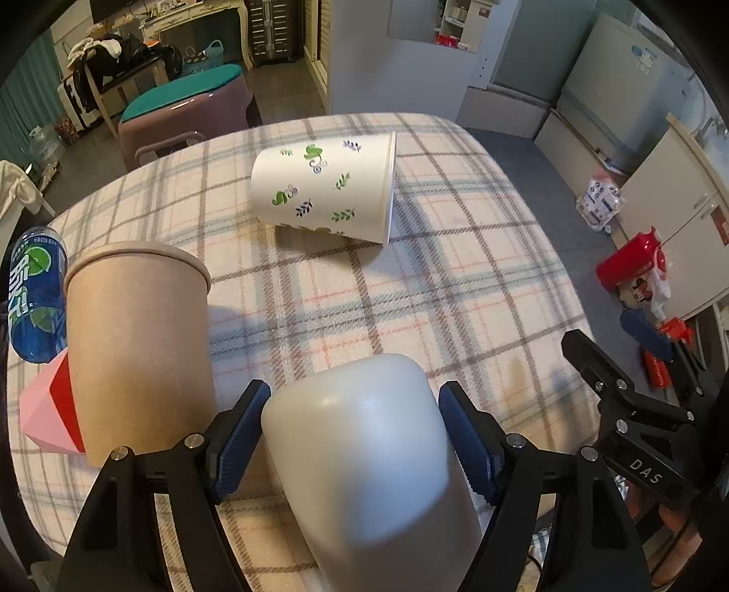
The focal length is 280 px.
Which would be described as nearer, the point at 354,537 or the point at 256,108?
the point at 354,537

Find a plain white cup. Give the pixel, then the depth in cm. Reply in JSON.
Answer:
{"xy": [369, 460], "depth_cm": 7.7}

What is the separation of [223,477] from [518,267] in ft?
0.73

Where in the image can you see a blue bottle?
(34, 301)

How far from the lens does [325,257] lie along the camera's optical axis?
18.0 centimetres

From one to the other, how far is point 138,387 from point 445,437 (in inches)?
4.58

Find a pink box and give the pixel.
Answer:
(48, 415)

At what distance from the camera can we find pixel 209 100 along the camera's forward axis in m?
0.39

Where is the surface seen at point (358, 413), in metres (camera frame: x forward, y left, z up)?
(0.083, -0.001, -0.031)

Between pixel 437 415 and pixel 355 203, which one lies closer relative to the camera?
pixel 437 415

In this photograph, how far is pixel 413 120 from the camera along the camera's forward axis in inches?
9.96

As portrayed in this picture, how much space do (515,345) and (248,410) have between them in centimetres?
16.4

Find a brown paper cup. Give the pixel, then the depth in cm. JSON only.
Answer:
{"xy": [137, 346], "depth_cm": 8.5}

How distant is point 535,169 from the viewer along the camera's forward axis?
1073 millimetres

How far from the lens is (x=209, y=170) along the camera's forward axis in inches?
8.21

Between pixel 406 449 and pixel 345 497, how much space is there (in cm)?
2.5

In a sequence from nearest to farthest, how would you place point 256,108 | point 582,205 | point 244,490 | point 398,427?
point 398,427 → point 244,490 → point 256,108 → point 582,205

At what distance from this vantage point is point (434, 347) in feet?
0.53

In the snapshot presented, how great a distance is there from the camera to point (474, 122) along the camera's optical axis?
1093 millimetres

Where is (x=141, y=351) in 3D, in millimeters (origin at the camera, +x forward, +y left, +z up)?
(85, 82, -15)

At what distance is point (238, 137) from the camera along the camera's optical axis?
227mm
